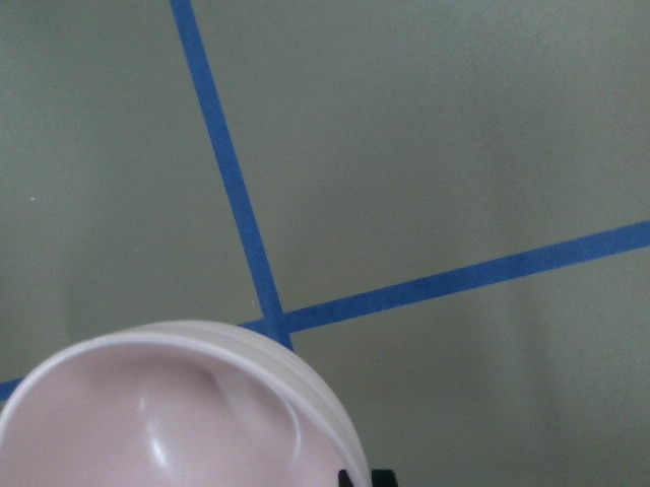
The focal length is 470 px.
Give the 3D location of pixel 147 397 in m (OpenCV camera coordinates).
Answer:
(-0.073, 0.064, 0.192)

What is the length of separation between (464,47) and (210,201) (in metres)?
0.13

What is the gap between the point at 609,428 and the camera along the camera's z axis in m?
0.20

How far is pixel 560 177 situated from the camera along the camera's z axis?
0.632 feet

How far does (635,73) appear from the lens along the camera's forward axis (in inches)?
7.27

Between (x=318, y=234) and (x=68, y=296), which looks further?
(x=68, y=296)

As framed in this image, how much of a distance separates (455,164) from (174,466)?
0.572ft

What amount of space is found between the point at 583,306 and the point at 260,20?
190 millimetres

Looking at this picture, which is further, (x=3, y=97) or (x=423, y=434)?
(x=3, y=97)

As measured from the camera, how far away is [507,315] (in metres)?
0.20

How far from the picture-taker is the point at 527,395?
0.667 ft

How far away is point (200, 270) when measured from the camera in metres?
0.23

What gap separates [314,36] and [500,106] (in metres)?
0.09

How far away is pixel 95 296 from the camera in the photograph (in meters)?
0.24

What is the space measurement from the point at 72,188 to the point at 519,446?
249 mm

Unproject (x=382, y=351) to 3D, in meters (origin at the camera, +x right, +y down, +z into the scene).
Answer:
(0.026, 0.050, 0.214)

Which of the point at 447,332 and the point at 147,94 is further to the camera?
the point at 147,94

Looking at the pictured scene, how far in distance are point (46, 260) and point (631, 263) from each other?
278 millimetres

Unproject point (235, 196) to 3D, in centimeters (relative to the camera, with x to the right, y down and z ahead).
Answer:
(-4.3, -2.2, 22.5)

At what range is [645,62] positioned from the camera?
0.603 ft

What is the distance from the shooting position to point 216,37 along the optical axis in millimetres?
220
